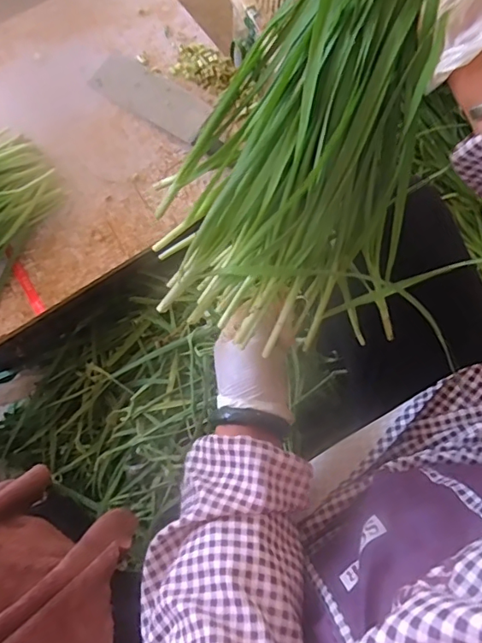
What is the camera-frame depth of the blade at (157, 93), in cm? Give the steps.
Edges: (98, 67), (201, 125)
True size across the view ≈ 16.3 cm
Size in the image = √((201 - 98)² + (125 - 67)²) = 118 px
Focal length ≈ 510 px
Distance from the camera = focal length · true size / size in the image = 510 · 16.3 / 118 = 70.4 cm
